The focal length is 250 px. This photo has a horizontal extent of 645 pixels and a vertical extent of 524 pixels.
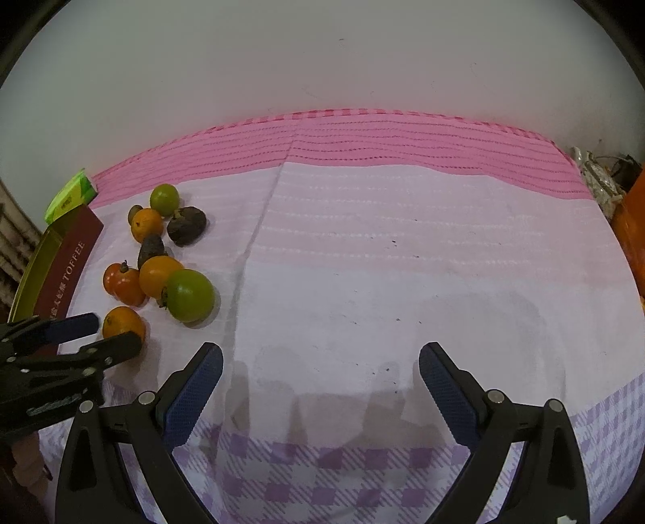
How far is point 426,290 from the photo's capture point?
0.505 ft

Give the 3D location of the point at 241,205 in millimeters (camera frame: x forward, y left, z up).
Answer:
(221, 74, 64)

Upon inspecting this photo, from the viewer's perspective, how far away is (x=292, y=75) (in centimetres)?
27.4

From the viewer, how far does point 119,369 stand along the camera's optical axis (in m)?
0.142

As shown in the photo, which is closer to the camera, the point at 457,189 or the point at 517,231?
the point at 517,231

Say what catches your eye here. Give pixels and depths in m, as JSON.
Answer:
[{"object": "woven cloth", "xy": [363, 250], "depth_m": 0.177}]

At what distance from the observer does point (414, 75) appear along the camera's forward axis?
252 mm

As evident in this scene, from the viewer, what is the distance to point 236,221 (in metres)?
0.210

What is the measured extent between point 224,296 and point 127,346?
0.082 meters

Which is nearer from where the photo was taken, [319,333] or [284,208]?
[319,333]

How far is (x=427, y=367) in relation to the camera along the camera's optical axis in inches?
3.82

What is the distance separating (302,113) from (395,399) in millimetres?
375

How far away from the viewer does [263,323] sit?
6.06 inches

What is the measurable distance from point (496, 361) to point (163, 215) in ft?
1.039

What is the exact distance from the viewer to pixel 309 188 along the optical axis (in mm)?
220

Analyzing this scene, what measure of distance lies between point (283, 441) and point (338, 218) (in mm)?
163

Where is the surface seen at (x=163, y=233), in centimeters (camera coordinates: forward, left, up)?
(21.8, 16.1, 4.1)
